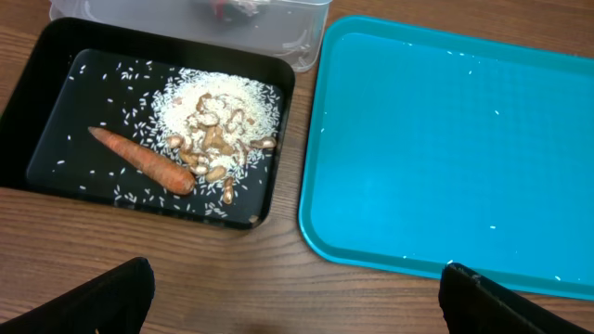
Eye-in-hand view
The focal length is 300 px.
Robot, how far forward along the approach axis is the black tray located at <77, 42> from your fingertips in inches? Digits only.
11.6
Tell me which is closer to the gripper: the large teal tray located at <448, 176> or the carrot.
carrot
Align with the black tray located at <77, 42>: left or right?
left
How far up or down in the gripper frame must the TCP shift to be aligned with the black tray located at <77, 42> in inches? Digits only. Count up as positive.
2.0
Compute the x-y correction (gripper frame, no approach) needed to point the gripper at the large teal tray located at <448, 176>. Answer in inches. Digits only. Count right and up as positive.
[6.9, -3.6]
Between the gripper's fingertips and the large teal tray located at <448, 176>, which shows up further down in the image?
the gripper's fingertips
